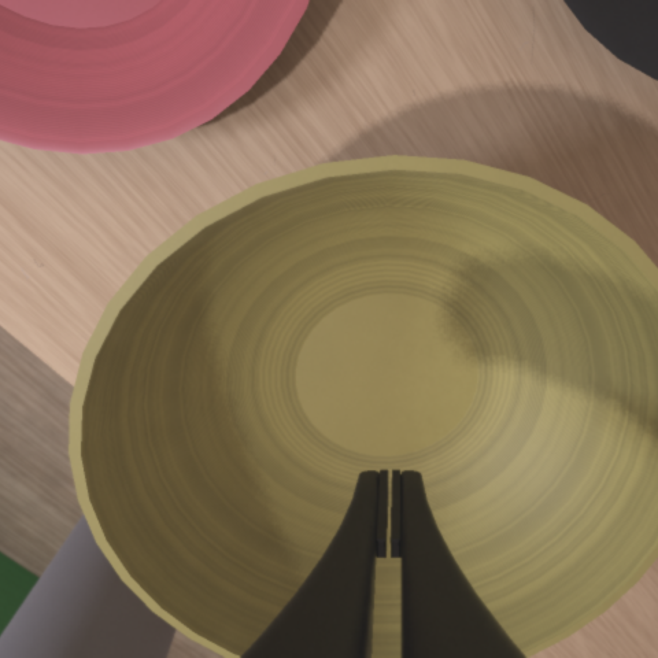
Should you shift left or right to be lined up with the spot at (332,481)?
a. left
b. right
a
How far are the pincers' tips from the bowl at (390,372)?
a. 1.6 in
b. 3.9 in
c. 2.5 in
c
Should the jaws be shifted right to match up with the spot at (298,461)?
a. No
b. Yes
a
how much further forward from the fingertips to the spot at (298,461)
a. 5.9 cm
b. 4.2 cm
a
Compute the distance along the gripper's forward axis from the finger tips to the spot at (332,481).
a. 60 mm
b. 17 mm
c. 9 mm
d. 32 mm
a
